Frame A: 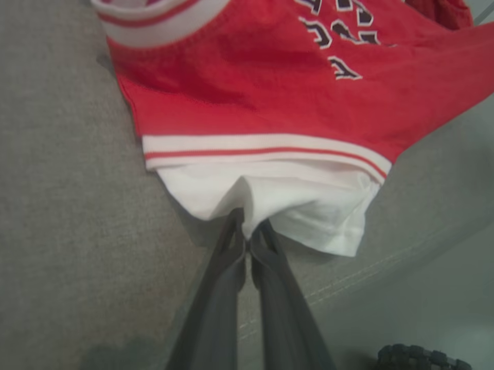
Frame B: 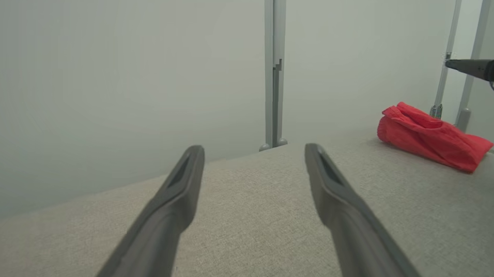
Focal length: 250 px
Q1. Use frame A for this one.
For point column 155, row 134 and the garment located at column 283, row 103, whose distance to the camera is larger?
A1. the garment located at column 283, row 103

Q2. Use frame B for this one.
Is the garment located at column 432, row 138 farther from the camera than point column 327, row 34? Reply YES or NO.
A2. NO

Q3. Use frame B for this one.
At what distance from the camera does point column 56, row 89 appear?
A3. 512 mm

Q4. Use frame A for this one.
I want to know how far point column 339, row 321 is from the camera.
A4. 151 mm

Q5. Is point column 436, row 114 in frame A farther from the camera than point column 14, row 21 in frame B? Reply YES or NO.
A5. NO

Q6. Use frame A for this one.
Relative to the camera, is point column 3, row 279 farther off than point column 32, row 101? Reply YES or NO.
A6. NO

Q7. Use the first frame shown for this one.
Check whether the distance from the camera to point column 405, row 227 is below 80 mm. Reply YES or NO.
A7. NO

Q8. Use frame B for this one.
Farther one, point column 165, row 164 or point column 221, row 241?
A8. point column 165, row 164

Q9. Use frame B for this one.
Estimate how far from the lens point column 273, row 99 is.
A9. 781 mm

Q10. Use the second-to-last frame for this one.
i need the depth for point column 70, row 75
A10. 133 mm

